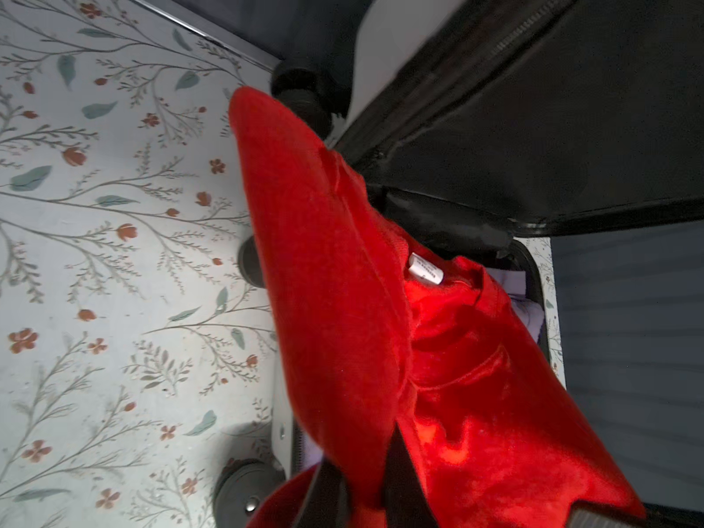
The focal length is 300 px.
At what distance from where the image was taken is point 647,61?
0.16m

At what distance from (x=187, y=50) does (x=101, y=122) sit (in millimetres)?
124

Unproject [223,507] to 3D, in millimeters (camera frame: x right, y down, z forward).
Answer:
(-105, 188, 248)

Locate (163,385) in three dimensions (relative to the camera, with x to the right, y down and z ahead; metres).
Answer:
(-0.172, 0.104, 0.279)

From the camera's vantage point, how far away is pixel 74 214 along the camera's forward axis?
0.27 meters

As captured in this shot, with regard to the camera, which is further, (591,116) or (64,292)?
(64,292)

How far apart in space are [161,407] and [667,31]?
0.42m

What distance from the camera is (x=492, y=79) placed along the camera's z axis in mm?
160

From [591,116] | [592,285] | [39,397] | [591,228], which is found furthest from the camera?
[592,285]

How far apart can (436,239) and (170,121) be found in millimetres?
320

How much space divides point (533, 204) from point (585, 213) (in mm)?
80

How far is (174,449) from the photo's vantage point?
0.27 meters

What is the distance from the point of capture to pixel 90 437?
250 millimetres

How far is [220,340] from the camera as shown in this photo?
308 millimetres

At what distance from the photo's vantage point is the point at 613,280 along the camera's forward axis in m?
0.62

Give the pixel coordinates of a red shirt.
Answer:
(351, 296)

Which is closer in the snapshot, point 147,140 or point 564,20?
point 564,20

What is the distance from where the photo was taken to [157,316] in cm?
28.6
